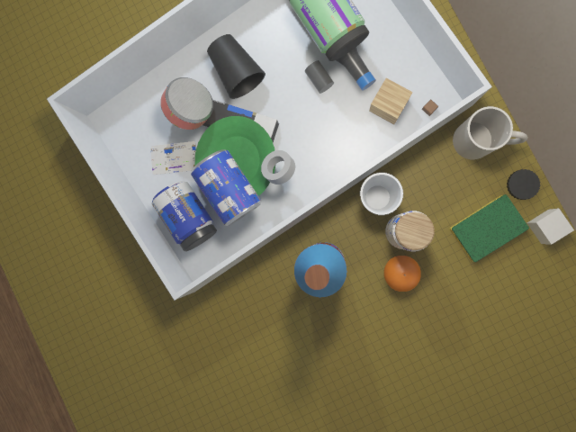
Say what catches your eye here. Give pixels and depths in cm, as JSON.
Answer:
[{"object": "can", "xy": [186, 103], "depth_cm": 86.1}, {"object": "block", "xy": [550, 226], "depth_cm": 85.2}, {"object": "jar", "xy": [332, 25], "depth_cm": 79.6}]

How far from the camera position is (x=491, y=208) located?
34.63 inches

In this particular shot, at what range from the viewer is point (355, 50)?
0.888 meters

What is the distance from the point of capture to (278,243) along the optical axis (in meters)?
0.938

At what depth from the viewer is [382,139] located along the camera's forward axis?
0.923m

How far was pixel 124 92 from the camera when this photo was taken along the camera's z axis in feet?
3.192

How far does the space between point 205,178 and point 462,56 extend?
447mm

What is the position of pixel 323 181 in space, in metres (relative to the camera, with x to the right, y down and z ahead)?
(0.064, -0.063, 0.931)

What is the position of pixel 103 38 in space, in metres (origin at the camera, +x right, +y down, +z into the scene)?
(-0.353, -0.339, 0.984)

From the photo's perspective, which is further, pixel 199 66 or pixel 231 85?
pixel 199 66

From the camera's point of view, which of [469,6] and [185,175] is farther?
[469,6]

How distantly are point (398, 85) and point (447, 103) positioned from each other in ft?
0.352

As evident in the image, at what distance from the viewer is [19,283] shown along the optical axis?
98.4 cm

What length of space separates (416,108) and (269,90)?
0.875 feet

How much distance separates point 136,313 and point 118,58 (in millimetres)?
455

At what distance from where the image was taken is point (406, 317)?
0.911 meters

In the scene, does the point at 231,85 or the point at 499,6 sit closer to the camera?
the point at 231,85

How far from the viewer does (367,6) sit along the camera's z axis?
934mm
